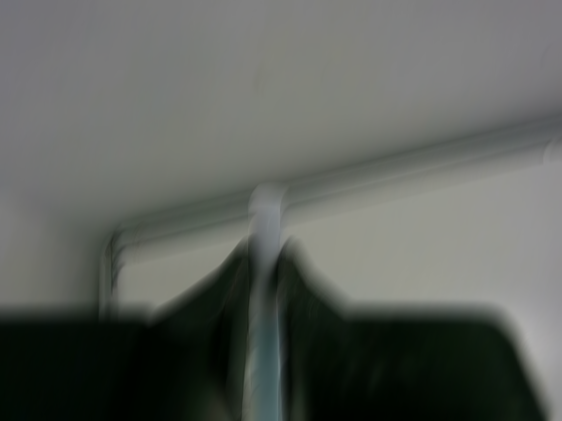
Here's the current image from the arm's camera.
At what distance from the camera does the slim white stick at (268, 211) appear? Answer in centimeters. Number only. 13.7
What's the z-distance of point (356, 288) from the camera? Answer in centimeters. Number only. 48.3
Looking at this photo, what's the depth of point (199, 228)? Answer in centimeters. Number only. 55.7
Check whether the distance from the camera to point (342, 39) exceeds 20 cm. Yes.
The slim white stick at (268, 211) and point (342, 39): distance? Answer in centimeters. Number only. 31.7
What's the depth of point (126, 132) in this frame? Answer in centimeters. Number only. 42.3
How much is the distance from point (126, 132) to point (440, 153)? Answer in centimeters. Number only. 50.1
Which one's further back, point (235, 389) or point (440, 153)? point (440, 153)
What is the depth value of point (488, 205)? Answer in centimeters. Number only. 52.1
